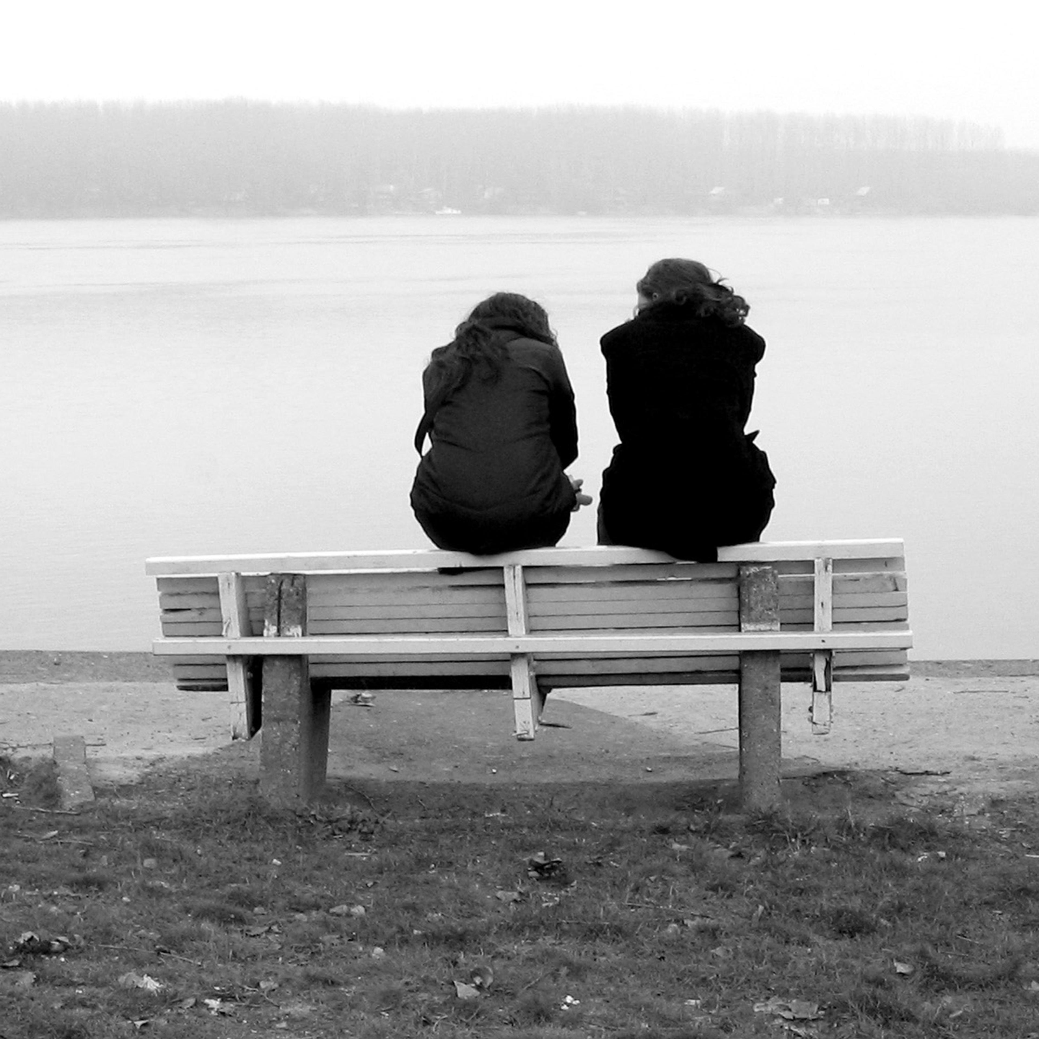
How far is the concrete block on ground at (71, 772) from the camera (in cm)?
1028.9
